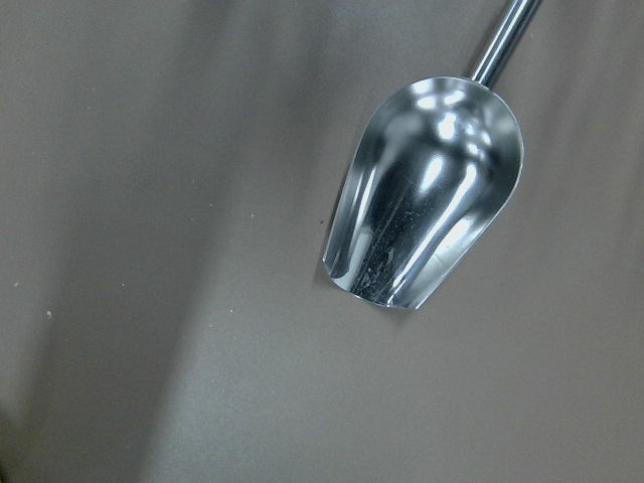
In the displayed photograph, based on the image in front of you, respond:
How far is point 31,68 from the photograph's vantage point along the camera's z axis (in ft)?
0.93

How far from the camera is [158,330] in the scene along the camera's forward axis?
0.30 meters

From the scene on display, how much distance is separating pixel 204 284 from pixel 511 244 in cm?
20.9

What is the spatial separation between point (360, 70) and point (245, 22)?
0.262 ft

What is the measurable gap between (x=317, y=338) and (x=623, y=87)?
27.5cm

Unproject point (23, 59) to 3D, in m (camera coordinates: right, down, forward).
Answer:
(-0.183, -0.110, 0.283)

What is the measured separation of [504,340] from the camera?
32.5 centimetres

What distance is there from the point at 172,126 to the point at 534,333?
28.2 cm

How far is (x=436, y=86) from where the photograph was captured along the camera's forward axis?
266 mm

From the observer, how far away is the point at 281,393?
0.31 meters

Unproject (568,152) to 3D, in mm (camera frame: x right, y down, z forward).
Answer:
(169, -61, 322)

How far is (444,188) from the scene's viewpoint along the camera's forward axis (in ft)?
0.94

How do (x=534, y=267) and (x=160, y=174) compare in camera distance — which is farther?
(x=534, y=267)

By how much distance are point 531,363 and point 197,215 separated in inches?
9.92

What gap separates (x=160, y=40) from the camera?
291 mm

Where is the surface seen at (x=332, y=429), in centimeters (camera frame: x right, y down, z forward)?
(0.6, 12.9, 31.7)

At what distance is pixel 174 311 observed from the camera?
0.990 ft

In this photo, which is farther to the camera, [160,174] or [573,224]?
[573,224]

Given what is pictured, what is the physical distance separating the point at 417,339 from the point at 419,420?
0.06 meters

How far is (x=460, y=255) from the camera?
28.8 centimetres
